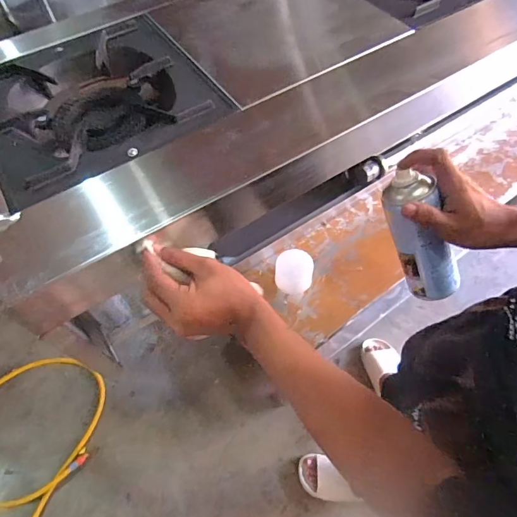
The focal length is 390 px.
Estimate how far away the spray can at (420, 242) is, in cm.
48.1
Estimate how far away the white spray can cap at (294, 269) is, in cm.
68.9
